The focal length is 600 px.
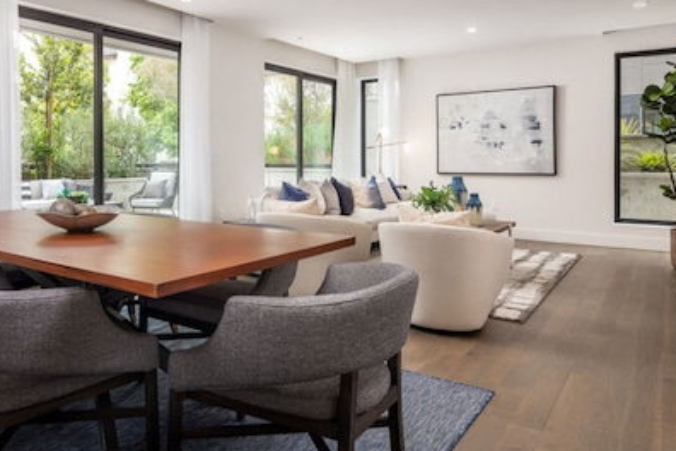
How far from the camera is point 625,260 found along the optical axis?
269 inches

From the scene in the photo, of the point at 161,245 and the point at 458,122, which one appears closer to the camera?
the point at 161,245

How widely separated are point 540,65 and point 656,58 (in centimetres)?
126

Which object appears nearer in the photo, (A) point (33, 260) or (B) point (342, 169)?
(A) point (33, 260)

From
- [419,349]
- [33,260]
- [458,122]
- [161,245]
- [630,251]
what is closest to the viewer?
[33,260]

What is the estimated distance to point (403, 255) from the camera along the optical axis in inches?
147

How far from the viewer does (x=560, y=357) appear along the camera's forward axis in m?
3.37

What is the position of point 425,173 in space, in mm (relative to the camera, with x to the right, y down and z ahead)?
(1253, -742, 9183)

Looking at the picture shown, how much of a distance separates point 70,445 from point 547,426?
1832 millimetres

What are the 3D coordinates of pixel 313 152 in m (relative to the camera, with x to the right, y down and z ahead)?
(-0.38, -1.02, 8.76)

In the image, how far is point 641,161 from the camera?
7458 mm

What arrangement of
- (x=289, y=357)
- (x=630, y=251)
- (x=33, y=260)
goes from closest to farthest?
(x=289, y=357) < (x=33, y=260) < (x=630, y=251)

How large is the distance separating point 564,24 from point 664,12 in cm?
94

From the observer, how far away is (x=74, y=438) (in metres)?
2.09

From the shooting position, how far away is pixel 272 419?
1.53 metres

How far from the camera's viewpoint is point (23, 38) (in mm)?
4834

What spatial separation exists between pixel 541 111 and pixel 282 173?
11.2 feet

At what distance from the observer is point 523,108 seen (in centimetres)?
840

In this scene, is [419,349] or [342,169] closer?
[419,349]

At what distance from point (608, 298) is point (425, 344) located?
210 centimetres

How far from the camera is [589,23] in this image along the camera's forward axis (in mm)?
7285

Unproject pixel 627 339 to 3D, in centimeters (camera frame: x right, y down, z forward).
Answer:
(169, 68, 377)

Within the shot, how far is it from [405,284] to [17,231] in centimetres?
160
